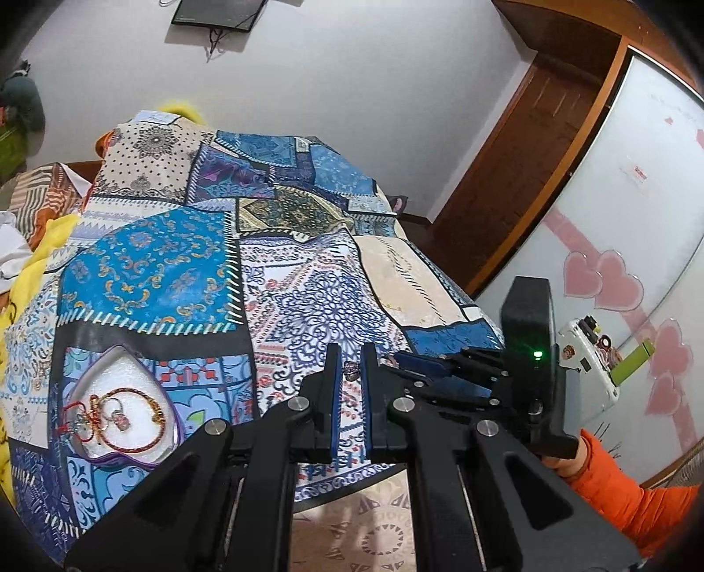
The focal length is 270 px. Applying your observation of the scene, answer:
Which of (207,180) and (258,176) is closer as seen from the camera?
(207,180)

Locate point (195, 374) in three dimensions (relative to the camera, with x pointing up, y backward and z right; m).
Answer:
(-0.080, -0.200, -0.139)

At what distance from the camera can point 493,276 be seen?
50.12 inches

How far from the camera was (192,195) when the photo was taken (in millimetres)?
469

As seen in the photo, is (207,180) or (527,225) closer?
(207,180)

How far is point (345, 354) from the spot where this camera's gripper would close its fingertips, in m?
0.108

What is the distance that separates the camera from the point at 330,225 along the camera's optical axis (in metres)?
0.532

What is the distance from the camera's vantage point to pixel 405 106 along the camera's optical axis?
4.739 ft

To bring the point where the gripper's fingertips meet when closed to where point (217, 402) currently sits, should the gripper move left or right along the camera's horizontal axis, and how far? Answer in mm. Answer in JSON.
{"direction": "left", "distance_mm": 114}

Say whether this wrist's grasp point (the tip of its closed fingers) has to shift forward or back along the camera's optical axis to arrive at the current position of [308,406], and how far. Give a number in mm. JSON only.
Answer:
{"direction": "back", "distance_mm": 54}

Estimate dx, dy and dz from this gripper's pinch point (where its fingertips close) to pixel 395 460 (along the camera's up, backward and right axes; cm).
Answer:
(-1.7, 6.4, 1.3)

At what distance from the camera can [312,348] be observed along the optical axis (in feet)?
0.741

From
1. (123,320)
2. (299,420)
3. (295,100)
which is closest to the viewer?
(299,420)

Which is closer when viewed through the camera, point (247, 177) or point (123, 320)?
point (123, 320)

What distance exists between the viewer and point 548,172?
1328 mm

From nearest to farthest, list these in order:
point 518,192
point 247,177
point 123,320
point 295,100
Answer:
1. point 123,320
2. point 247,177
3. point 295,100
4. point 518,192

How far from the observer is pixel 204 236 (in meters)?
0.325

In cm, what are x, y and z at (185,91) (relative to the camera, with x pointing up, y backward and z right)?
(93.2, -86.7, -81.2)

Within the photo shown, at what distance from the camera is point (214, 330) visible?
0.242 metres

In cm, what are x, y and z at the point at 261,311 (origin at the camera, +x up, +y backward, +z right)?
(-3.0, -27.6, -9.8)

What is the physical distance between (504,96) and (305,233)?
2239 mm

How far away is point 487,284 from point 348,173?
0.960 meters

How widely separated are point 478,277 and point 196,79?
5.779 ft

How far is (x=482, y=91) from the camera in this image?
1.497 m

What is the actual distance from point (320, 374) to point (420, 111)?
1.905 m

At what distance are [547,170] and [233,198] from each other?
1851 mm

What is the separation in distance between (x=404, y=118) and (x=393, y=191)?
0.596 m
